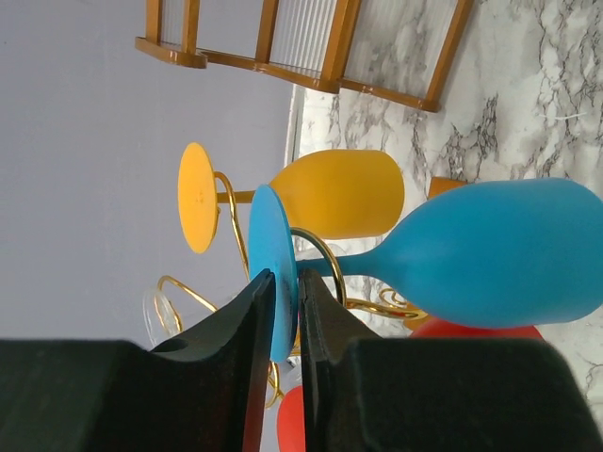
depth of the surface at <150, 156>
55.1 centimetres
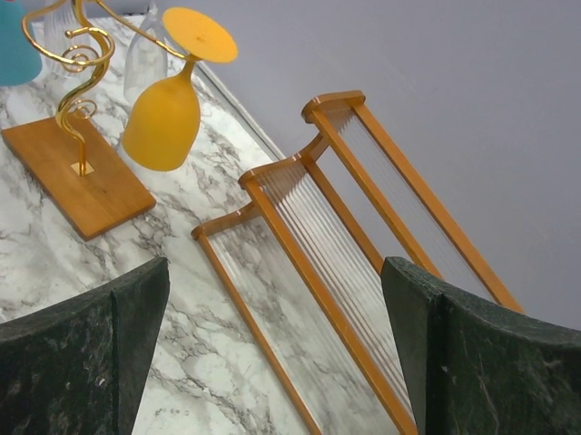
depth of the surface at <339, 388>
58.5 centimetres
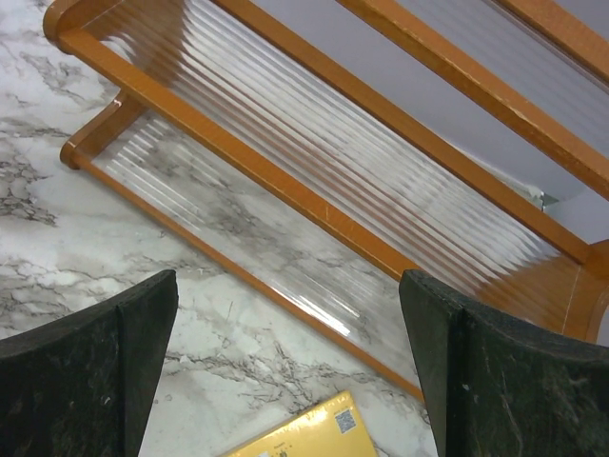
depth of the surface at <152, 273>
39.1 centimetres
